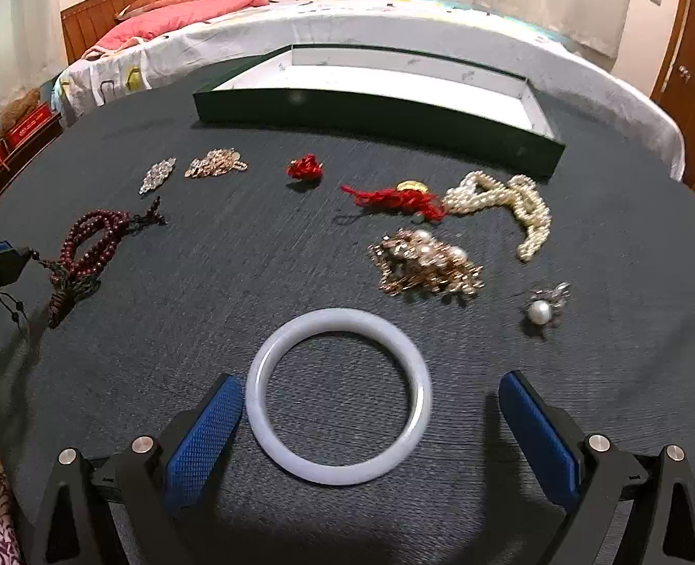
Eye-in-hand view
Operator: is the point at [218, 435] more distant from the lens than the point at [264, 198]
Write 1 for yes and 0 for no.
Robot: 0
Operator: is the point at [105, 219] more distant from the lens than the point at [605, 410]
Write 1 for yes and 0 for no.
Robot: 1
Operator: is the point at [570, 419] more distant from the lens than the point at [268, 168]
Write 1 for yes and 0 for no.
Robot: 0
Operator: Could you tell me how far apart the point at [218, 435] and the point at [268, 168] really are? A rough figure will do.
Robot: ~7 in
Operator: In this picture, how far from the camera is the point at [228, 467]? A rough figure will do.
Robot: It's about 4 in away.
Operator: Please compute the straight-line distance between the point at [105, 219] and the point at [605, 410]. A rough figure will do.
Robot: About 13 in, straight-line.
